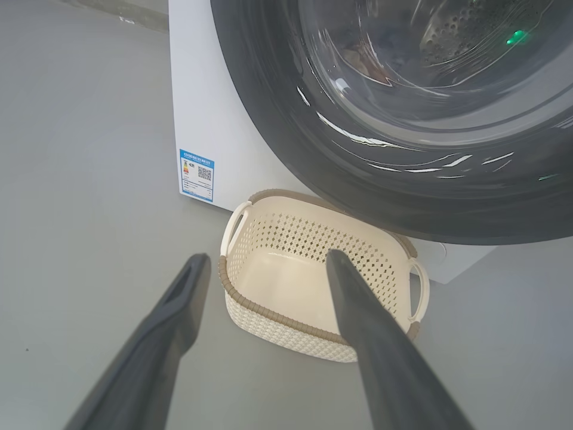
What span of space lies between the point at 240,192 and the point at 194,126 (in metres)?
0.133

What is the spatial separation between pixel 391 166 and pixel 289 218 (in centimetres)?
18.8

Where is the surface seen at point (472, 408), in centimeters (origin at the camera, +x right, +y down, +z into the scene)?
(26.3, 27.4, 41.1)

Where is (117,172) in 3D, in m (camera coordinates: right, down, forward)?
(-0.334, -0.084, 0.560)

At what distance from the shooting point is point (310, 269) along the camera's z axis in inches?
20.81

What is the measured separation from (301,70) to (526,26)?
0.227 metres

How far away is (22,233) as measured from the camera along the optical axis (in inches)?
17.29

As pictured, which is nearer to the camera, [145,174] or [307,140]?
[307,140]

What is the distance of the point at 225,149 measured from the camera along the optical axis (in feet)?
1.444

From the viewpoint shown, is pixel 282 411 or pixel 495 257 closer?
pixel 282 411

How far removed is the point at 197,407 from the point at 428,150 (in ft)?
1.373

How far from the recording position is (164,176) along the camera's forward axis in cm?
58.1

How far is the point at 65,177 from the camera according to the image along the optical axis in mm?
523

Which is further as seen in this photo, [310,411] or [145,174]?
[145,174]

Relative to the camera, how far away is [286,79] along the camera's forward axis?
0.324m

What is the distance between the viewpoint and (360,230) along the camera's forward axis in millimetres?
479

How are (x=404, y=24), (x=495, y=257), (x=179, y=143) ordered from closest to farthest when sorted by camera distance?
(x=404, y=24) < (x=179, y=143) < (x=495, y=257)

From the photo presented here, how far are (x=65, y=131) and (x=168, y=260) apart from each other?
0.386 metres

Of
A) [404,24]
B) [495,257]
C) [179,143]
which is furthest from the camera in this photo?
[495,257]

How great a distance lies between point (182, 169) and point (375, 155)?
313 mm

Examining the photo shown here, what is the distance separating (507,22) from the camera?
0.281m

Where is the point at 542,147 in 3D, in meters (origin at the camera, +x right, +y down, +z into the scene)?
(0.274, -0.072, 0.307)

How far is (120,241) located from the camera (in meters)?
0.471
